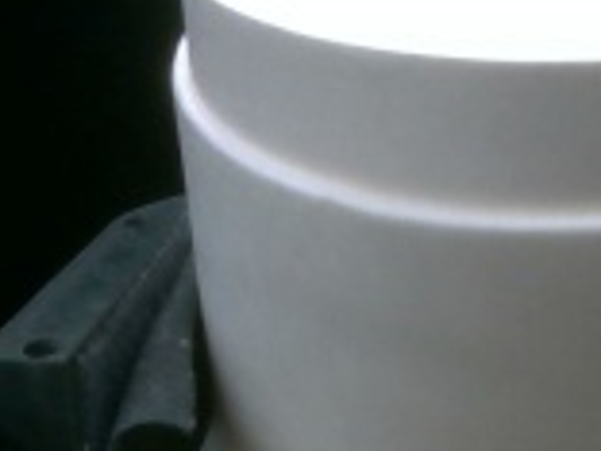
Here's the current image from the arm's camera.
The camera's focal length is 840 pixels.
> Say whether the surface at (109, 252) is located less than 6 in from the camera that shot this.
yes
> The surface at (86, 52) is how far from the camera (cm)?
Around 109.6 cm.
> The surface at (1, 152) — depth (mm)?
That's 1046 mm.
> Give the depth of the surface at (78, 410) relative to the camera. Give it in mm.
Approximately 70 mm.
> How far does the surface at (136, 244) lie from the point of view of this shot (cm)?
Maybe 8.7 cm.
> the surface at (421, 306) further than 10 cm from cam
no
